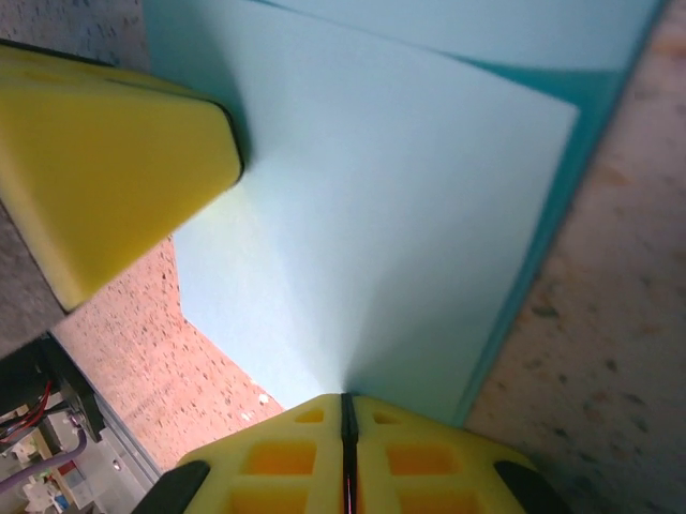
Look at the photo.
Would you say the surface at (x=64, y=42) or the surface at (x=636, y=438) is farther from the camera? surface at (x=64, y=42)
What's the camera depth reading for the surface at (x=303, y=275) (cm)? Round it. Just the number. 9
Distance of the surface at (x=505, y=446) from camera < 10 cm? True or false? true
At what distance from the camera does the surface at (x=224, y=271) appear (cm)? Round it. Just the number. 11
Range to the surface at (x=181, y=334) (cm)? Round it. Just the number. 15
Judging from the image, how far is the surface at (x=303, y=275) from the surface at (x=505, y=446) (cm)? Round it. Just the number. 5
